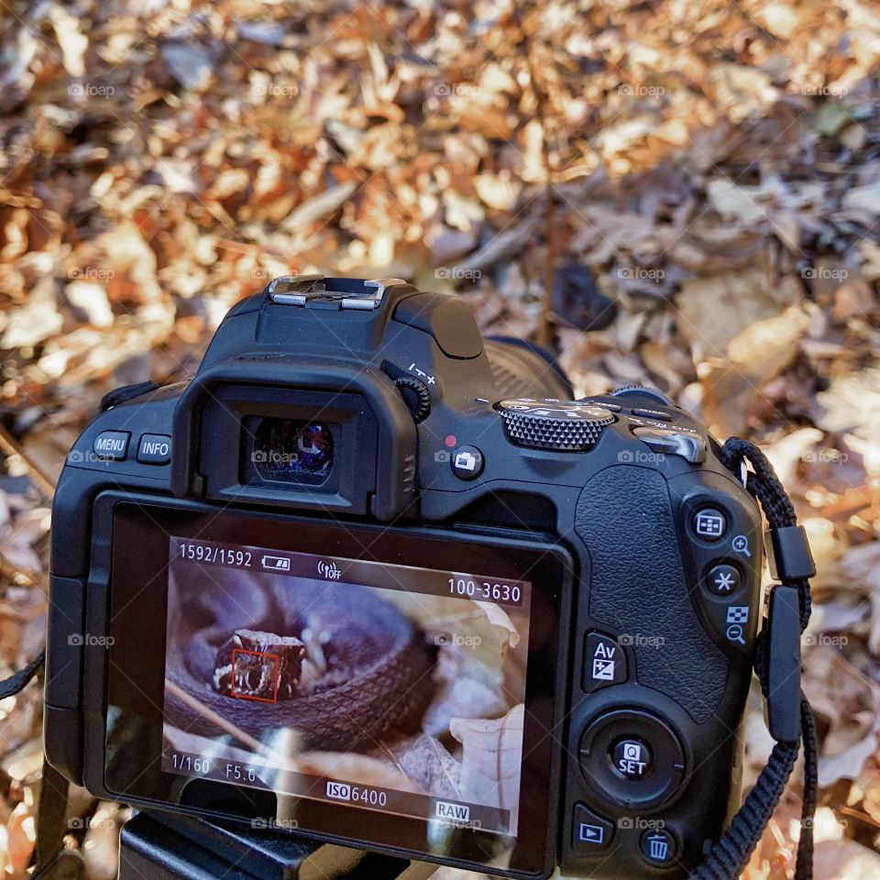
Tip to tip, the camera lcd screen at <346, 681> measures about 6.4 cm.
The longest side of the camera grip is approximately 4.5 cm.
